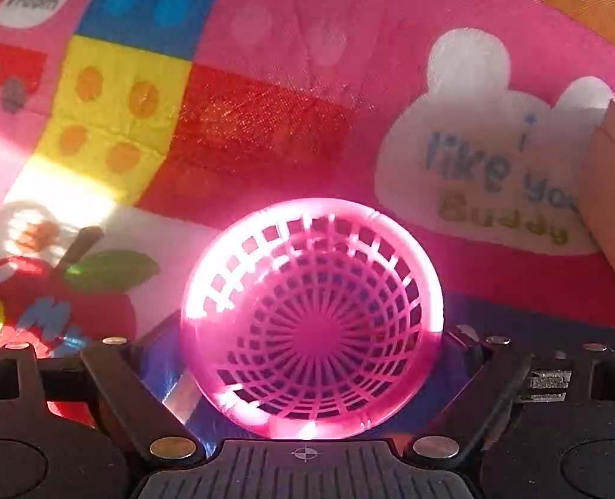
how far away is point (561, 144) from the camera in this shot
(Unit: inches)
8.8
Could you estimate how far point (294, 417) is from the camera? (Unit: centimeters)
12.3
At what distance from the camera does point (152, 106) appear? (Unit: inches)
9.6
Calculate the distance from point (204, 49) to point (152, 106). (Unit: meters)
0.047
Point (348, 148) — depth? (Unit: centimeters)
23.4
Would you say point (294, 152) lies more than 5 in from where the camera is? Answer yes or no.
yes
